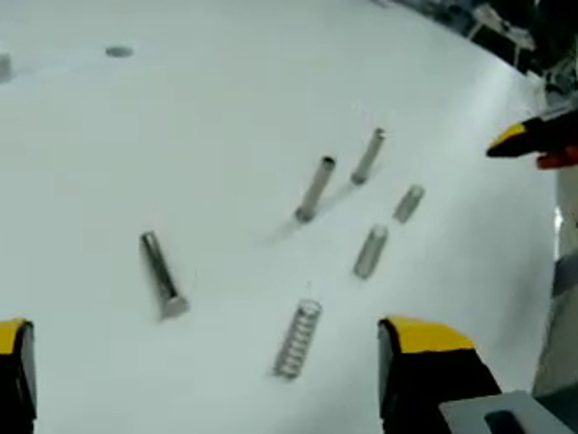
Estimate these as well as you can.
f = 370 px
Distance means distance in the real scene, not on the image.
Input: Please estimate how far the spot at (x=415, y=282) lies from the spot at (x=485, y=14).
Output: 5.963m
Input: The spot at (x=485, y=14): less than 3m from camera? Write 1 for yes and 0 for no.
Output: 0
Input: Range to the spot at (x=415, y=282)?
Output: 0.298m
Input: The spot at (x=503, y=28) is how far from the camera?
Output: 4.455m
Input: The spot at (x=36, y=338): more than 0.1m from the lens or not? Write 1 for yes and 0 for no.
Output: 1
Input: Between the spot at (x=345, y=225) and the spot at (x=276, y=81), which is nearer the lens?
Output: the spot at (x=345, y=225)
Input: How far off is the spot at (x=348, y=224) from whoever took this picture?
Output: 0.321m
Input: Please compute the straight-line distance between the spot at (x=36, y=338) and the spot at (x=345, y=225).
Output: 0.247m
